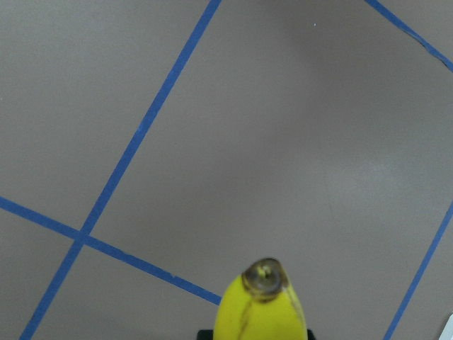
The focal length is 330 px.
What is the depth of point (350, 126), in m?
0.394
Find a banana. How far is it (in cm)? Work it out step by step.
Position in the image: (260, 308)
Endpoints: (221, 299), (298, 299)
Span in pixels = 298 - 221 = 77 px
Actual span ≈ 3.0 cm
Depth = focal length * actual span / span in pixels = 330 * 3.0 / 77 = 12.9 cm
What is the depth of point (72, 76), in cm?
32.1
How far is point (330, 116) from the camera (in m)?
0.387
